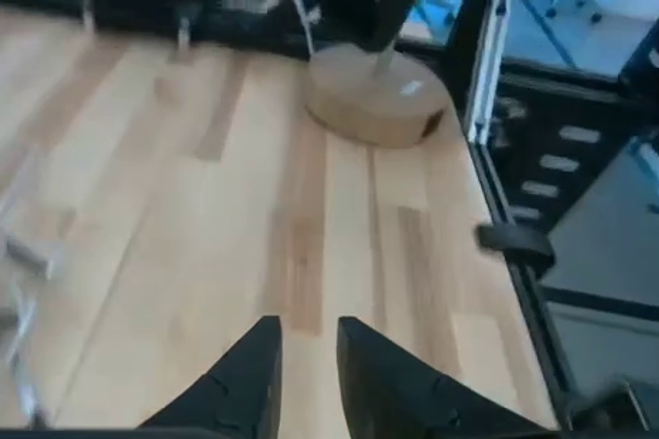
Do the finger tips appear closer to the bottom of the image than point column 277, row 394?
No
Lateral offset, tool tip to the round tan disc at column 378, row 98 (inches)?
Right 3.6 in
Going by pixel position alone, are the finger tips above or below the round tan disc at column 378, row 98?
Below
